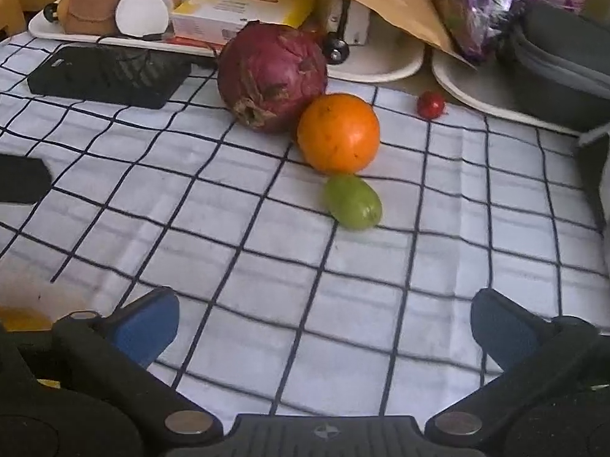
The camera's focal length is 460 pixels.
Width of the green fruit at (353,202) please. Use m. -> 0.028 m
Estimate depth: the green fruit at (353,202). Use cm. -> 25.9 cm
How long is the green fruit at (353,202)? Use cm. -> 4.1 cm
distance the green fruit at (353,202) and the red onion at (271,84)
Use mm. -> 91 mm
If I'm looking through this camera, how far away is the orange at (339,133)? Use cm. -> 27.1 cm
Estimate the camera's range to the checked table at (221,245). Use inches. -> 10.0 in
